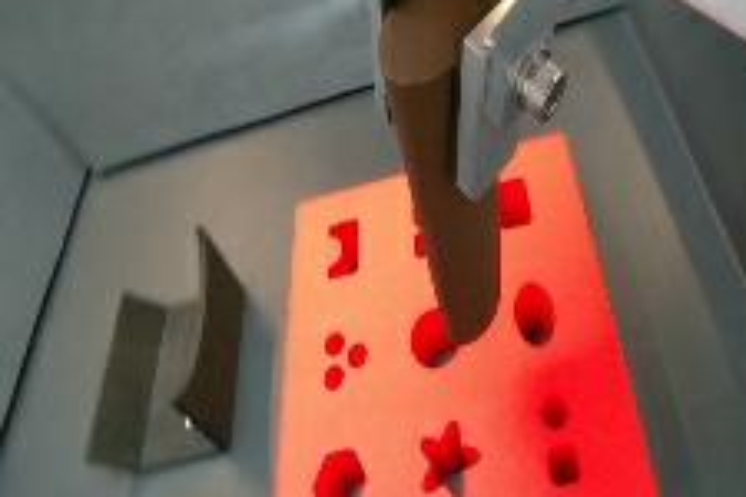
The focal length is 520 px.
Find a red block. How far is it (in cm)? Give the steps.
Position in the image: (502, 442)
Opposite edges: (284, 405), (619, 338)
Size in pixels = √((619 − 284)² + (405 − 338)²) = 342 px
Real size ≈ 22.7 cm
Distance from the camera = focal length × real size / size in pixels = 520 × 22.7 / 342 = 34.5 cm
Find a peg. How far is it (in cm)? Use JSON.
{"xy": [442, 177], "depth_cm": 15.5}
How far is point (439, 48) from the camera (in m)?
0.129
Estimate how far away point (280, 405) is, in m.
0.421
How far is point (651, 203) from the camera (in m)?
0.425
